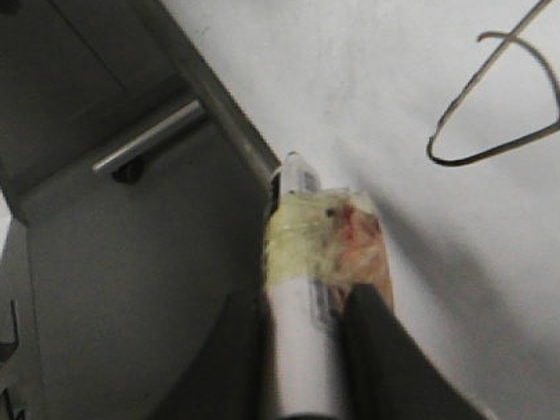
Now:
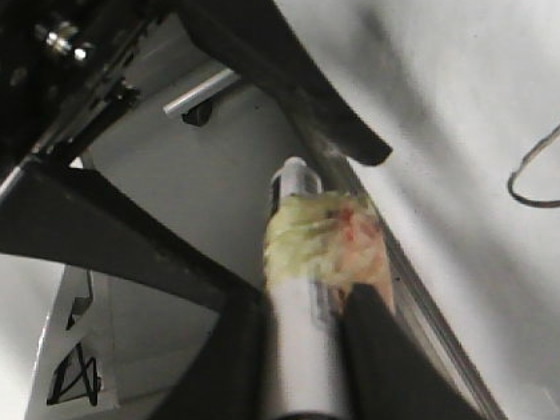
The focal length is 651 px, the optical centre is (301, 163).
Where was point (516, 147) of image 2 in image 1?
[431, 112]
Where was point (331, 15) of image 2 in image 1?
[251, 17]
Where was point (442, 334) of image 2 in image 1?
hidden
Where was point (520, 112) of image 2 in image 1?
[432, 79]
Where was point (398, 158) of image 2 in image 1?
[325, 145]
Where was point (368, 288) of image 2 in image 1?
on the gripper
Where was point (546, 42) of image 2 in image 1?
[448, 9]
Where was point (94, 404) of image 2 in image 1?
out of view
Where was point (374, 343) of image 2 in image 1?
on the gripper
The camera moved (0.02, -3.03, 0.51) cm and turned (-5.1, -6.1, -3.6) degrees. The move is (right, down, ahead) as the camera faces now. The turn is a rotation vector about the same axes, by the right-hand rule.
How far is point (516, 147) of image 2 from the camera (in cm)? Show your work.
In image 1: (431, 112)
Lens distortion: small
With the camera's turn undone = (431, 112) rotated by (5.1, 6.1, 3.6) degrees = (512, 62)
Disparity in y = 62 − 147 = -85 px
Pixels from centre = 62 − 163 = -101 px
Depth = (focal length × move down − pixels from centre × move ahead) ÷ disparity = (651 × (-3.03) − (-101) × 0.51) ÷ (-85) = (-1972.53 − (-51.51)) ÷ (-85) = -1921.02 ÷ (-85) = 22.6 cm
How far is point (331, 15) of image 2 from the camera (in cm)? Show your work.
In image 1: (251, 17)
Lens distortion: small
With the camera's turn undone = (251, 17) rotated by (5.1, 6.1, 3.6) degrees = (331, -46)
Disparity in y = -46 − 15 = -61 px
Pixels from centre = -46 − 163 = -209 px
Depth = (focal length × move down − pixels from centre × move ahead) ÷ disparity = (651 × (-3.03) − (-209) × 0.51) ÷ (-61) = (-1972.53 − (-106.59)) ÷ (-61) = -1865.94 ÷ (-61) = 30.6 cm
